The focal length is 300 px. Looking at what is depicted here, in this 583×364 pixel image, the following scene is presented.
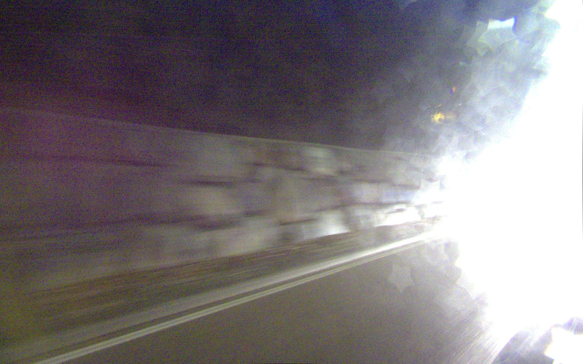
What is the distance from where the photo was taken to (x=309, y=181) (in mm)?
6740

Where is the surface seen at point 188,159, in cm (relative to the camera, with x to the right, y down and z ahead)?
(-161, -31, 492)

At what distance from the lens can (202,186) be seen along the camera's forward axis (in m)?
5.10

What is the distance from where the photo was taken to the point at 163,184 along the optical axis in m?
4.57

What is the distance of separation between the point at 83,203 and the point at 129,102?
4.72 m

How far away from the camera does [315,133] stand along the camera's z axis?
12605 mm

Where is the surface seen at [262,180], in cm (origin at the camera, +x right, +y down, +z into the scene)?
(-49, 3, 602)

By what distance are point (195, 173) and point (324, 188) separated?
3.15 metres

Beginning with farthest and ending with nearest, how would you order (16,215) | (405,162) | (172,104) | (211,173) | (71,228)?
(405,162)
(172,104)
(211,173)
(71,228)
(16,215)

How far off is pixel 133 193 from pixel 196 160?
109cm

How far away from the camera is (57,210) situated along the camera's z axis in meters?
3.81

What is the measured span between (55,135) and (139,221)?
1.47 metres

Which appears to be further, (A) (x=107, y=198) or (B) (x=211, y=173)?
(B) (x=211, y=173)

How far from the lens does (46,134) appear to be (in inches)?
146

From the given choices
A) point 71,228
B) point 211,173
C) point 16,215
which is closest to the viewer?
point 16,215

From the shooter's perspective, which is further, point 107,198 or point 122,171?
point 122,171

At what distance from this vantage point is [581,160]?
52507mm

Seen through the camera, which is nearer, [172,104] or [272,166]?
[272,166]

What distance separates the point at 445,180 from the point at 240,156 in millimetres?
9245

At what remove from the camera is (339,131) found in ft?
47.9

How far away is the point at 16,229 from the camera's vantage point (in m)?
3.50

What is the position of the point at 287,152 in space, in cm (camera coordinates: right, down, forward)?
(0, -52, 632)

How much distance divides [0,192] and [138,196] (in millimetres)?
1432
